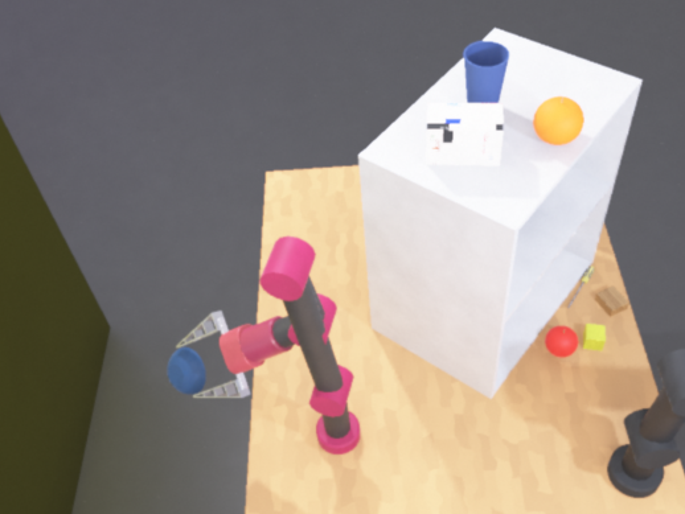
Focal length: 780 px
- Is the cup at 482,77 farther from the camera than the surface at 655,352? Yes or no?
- no
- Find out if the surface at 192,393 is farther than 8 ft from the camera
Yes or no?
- no
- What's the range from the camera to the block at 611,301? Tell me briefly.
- Close to 5.4 ft.
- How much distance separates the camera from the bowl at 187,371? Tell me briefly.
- That's 4.8 ft.
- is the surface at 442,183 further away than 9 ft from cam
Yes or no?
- no
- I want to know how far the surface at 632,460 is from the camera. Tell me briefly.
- I'd say 4.4 ft.
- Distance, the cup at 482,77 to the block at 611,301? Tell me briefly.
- They're about 2.1 ft apart.
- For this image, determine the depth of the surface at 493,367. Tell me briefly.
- The depth is 4.8 ft.
